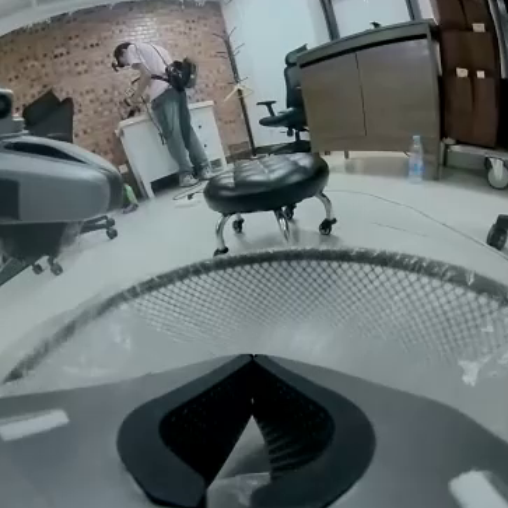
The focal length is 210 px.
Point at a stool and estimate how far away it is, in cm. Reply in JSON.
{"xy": [272, 184], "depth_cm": 41.2}
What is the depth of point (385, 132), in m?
0.896
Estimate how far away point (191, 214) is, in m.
1.129
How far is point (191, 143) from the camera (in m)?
1.901
